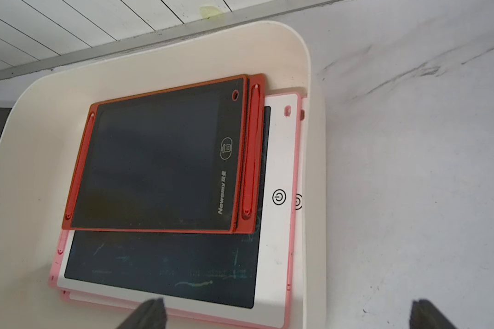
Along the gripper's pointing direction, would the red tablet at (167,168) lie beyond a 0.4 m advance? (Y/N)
N
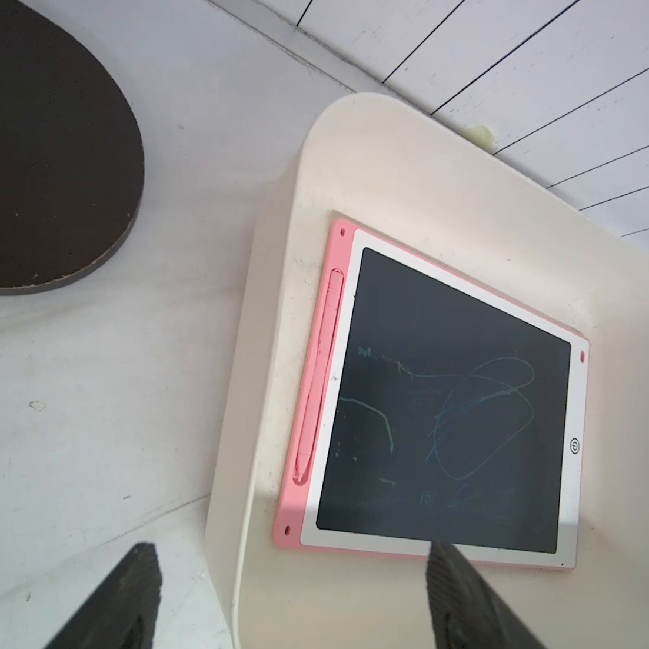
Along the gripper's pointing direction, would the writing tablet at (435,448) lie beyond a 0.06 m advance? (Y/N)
Y
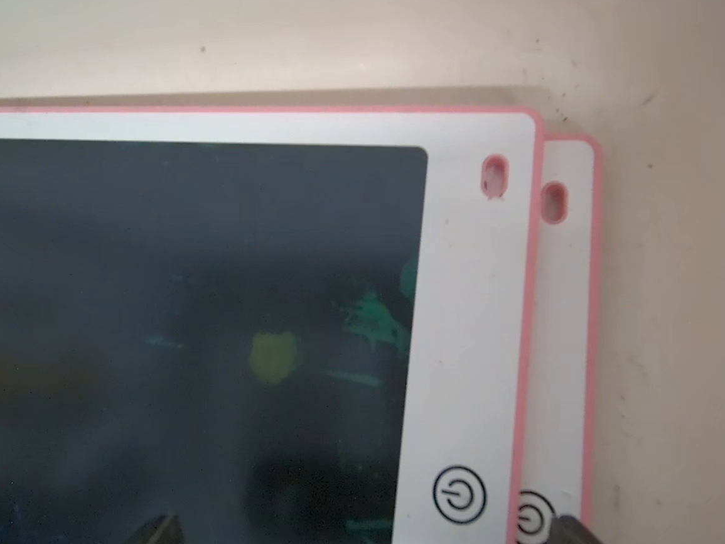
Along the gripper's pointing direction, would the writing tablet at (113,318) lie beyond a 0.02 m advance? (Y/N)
Y
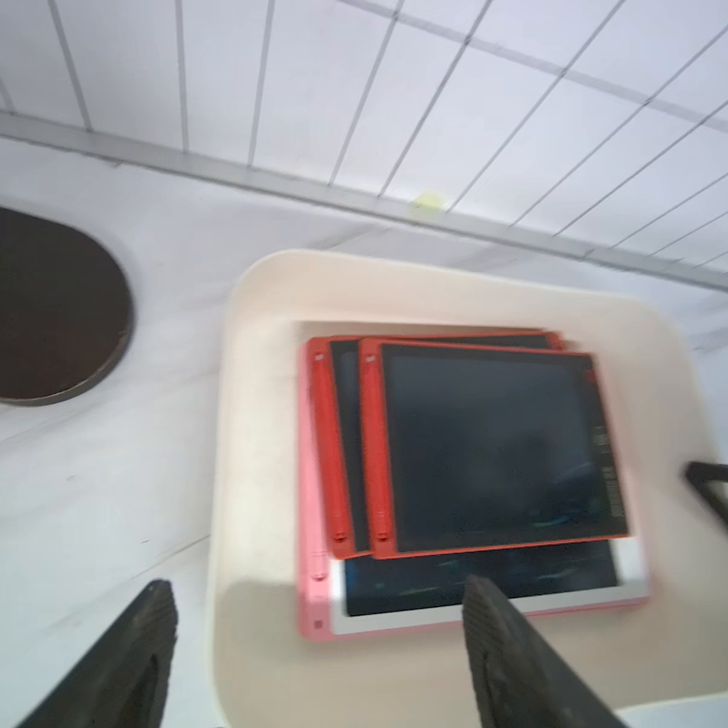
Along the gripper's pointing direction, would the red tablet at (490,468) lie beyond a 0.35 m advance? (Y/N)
N
